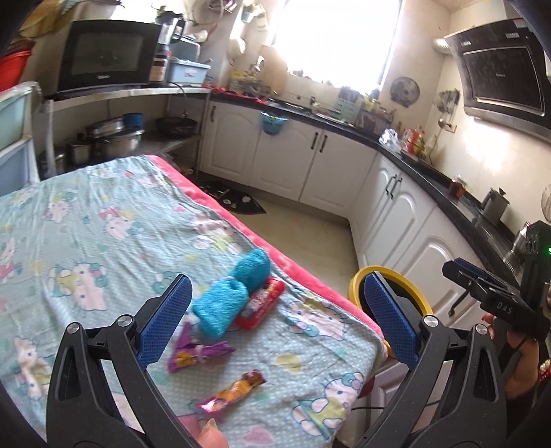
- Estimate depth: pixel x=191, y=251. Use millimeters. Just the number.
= 334
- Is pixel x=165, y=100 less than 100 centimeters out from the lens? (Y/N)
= N.
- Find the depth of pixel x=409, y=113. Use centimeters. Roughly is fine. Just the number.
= 153
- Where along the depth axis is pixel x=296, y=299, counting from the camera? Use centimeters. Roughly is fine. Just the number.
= 32
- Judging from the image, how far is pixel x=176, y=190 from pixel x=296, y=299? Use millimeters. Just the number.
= 367
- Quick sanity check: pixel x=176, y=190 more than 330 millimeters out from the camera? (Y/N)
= Y.
